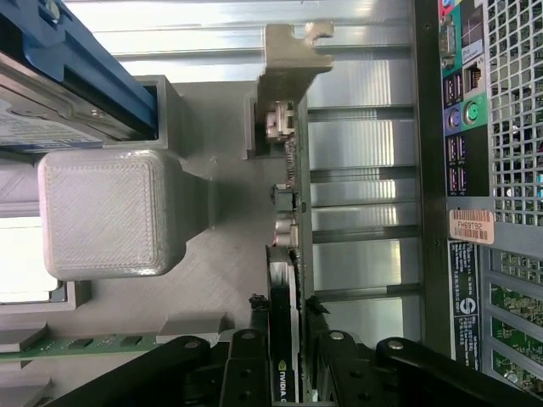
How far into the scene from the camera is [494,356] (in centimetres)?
20.6

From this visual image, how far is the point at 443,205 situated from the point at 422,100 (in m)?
0.07

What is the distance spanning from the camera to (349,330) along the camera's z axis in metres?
0.22

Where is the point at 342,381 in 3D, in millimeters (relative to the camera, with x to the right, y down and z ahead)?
(17, 41, 77)

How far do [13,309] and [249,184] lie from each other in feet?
0.51

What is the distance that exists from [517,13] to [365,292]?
16.9 cm

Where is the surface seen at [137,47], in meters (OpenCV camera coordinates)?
(-0.085, -0.102, 0.212)

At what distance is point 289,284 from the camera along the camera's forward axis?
0.14m

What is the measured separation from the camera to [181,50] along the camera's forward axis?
0.700 ft

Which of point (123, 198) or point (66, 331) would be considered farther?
point (66, 331)

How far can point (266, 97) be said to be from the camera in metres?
0.12

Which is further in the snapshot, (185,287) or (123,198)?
(185,287)

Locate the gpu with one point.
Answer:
[283,338]

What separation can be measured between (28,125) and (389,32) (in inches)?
8.33

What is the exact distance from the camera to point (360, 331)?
0.23 m

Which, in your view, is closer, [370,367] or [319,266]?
[370,367]

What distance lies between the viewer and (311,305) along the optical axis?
0.14 meters

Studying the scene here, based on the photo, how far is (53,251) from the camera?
2.72 inches
